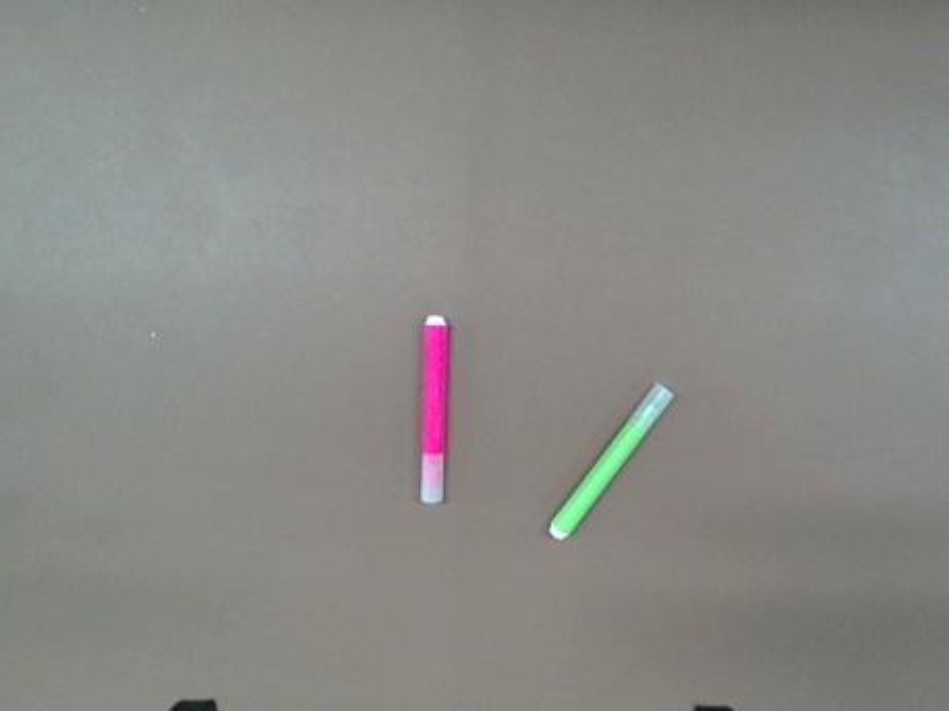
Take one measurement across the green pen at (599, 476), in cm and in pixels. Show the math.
Physical size ~ 13.5 cm
Edge pixels: (554, 537), (665, 388)
Size in pixels = sqrt((665 - 554)**2 + (537 - 388)**2) = 186 px
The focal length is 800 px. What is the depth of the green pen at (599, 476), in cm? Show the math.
Depth = focal length * physical size / size in pixels = 800 * 13.5 / 186 = 58.1 cm
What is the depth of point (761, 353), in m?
0.572
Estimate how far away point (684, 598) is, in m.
0.600
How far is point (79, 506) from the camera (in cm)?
59.9
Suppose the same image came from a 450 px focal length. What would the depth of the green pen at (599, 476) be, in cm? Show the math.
Depth = focal length * physical size / size in pixels = 450 * 13.5 / 186 = 32.7 cm
